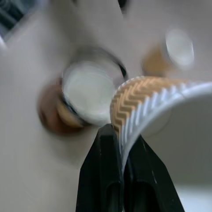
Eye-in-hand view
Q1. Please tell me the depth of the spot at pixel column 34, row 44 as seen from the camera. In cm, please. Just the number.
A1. 29.3

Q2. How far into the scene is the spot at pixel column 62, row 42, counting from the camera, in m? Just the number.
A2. 0.319

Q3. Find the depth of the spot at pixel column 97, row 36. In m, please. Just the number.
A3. 0.358

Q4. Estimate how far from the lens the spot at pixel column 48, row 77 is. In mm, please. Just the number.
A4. 294

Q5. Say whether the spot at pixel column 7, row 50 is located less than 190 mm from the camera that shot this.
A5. No.

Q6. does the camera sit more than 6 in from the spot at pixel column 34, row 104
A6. Yes.

